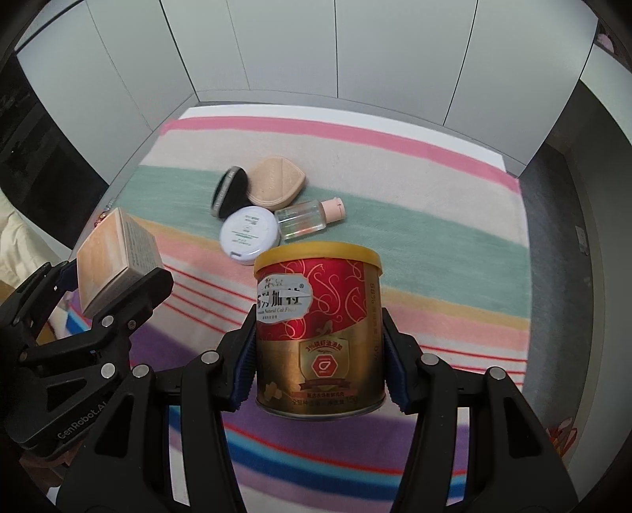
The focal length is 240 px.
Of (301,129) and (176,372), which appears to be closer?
(176,372)

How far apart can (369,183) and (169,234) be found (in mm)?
228

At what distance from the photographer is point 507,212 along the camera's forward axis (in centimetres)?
22.2

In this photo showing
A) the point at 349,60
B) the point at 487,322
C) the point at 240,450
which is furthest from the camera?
the point at 349,60

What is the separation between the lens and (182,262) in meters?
0.223

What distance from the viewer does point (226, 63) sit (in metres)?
0.884

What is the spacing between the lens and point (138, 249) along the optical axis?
11.1cm

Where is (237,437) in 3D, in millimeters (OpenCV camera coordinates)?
(-68, 161, 152)

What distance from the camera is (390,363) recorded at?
81mm

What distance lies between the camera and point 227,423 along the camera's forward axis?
0.518 ft

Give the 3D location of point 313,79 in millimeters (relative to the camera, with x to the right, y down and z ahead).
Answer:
(-15, -734, 864)

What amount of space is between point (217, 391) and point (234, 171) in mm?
207

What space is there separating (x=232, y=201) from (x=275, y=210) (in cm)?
4.4

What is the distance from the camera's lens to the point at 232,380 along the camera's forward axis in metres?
0.068

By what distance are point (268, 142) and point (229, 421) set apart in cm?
31.0

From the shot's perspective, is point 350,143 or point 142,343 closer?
point 142,343

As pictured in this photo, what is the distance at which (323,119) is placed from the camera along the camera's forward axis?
0.297 m
